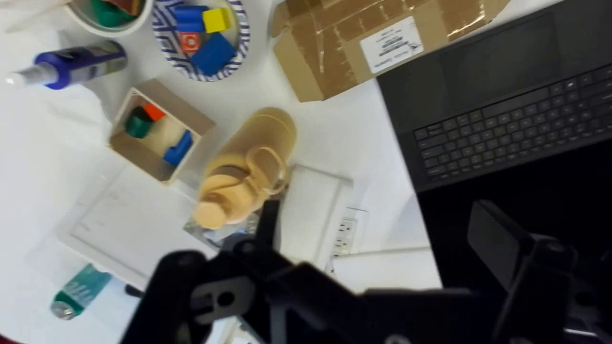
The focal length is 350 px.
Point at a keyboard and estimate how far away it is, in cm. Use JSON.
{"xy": [557, 115], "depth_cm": 52.9}
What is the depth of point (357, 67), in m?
0.51
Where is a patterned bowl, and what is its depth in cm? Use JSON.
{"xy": [164, 19], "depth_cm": 53.4}
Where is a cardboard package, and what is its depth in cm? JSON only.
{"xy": [349, 38], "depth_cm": 48.9}
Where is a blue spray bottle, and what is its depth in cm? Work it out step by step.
Position in the image: (64, 67)
Edge pixels: (63, 49), (69, 85)
Apparent size = sqrt((69 - 63)^2 + (85 - 49)^2) = 36 px
True size ≈ 5.0 cm
Distance from the camera = focal length * true size / apparent size = 350 * 5.0 / 36 = 48.6 cm
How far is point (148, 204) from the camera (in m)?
0.71
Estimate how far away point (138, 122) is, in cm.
60.8
